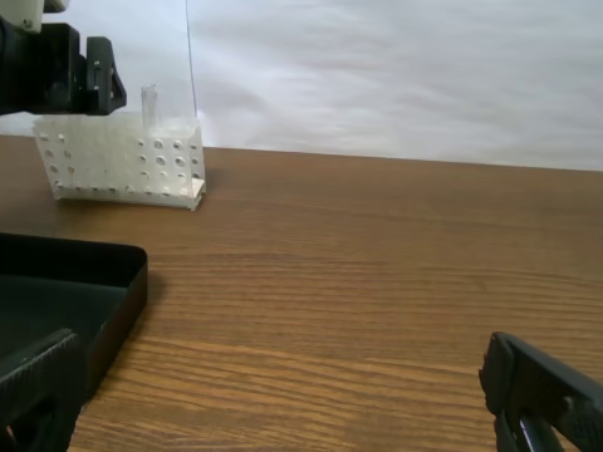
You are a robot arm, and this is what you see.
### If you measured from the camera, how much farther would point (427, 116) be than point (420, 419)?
Around 32.7 centimetres

